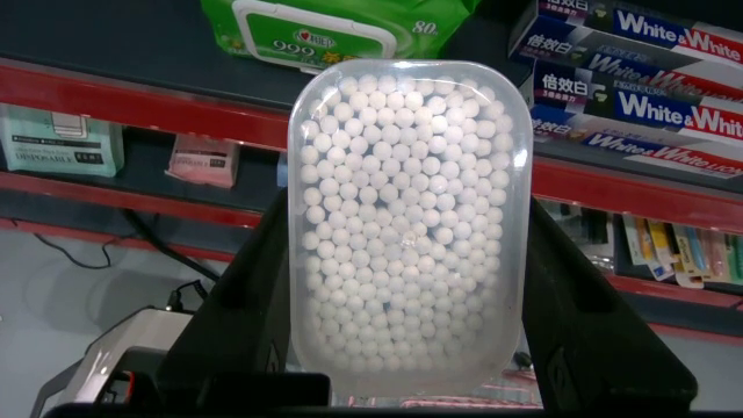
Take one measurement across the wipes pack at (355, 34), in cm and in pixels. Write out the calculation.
Actual size ≈ 18.8 cm
Edges: (215, 34), (452, 34)
Apparent size = 452 - 215 = 237 px
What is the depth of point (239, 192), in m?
0.732
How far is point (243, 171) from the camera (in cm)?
74.1
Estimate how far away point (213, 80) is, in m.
0.331
